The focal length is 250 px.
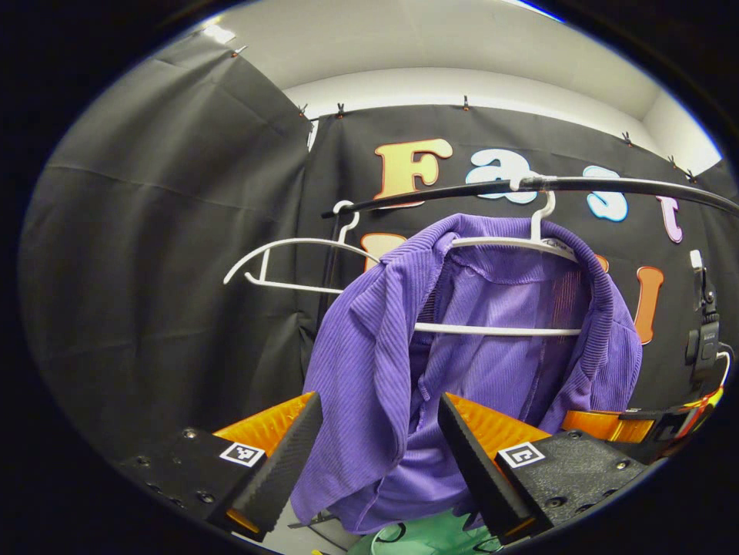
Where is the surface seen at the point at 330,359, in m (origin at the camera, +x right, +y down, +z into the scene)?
(-0.031, 0.073, 0.183)

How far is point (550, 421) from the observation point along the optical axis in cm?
16.7

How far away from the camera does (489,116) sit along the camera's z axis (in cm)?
67.5

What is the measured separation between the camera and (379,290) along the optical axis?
0.17 m

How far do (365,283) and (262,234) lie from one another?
0.67 metres

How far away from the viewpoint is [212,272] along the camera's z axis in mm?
562

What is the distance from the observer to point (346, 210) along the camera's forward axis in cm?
44.2

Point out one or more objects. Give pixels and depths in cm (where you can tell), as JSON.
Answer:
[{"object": "green laundry hamper", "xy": [431, 536]}, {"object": "stand", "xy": [701, 346]}, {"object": "white hanger", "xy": [508, 245]}, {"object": "purple ribbed shirt", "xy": [385, 369], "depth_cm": 14.8}, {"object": "black rail", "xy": [585, 185]}]

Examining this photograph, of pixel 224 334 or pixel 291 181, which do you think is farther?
pixel 291 181

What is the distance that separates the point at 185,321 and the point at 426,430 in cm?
58.5

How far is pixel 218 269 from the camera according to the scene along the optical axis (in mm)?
579

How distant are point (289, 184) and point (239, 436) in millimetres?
933

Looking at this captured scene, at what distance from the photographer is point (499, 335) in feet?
0.67

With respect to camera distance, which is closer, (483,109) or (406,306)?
(406,306)

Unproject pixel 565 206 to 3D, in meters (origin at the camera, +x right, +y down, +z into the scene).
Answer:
(0.612, -0.261, 0.564)

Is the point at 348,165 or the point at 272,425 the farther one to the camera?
the point at 348,165

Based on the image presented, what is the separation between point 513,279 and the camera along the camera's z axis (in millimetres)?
208

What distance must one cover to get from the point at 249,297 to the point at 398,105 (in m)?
1.03
